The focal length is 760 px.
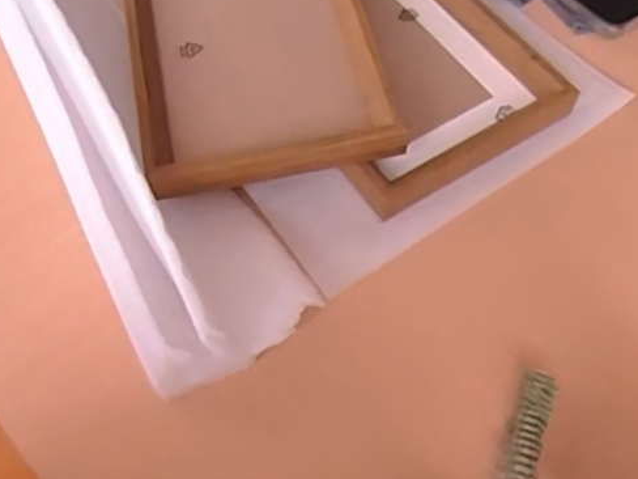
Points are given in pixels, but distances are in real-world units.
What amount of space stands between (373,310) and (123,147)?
157 millimetres

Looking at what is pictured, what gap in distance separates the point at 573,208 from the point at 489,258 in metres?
0.059

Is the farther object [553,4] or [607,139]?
[553,4]

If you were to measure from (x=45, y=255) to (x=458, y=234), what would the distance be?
0.767 ft

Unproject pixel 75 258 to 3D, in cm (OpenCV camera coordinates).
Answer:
(-13.6, 1.0, 42.3)

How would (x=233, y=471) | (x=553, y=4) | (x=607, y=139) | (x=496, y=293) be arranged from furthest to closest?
1. (x=553, y=4)
2. (x=607, y=139)
3. (x=496, y=293)
4. (x=233, y=471)

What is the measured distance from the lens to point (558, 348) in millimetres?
406

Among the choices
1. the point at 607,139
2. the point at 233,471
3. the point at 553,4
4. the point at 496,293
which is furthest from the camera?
the point at 553,4

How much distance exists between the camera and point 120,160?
382 mm

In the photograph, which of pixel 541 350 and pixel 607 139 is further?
pixel 607 139

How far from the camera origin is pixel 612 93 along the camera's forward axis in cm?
48.0

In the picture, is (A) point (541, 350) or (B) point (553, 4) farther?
(B) point (553, 4)

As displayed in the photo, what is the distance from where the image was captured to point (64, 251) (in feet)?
1.397

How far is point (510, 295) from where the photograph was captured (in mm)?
419

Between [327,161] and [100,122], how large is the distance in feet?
0.408

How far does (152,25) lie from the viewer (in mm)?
468

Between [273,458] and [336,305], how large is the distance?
8.4 cm

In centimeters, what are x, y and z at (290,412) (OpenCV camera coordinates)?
(-1.4, 8.7, 39.0)

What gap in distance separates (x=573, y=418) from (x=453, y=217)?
0.407ft

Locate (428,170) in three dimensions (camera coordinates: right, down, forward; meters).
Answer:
(0.064, -0.041, 0.448)

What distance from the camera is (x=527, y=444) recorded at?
0.371m

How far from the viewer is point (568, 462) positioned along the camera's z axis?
0.376 metres

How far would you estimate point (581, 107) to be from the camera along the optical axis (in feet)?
1.552
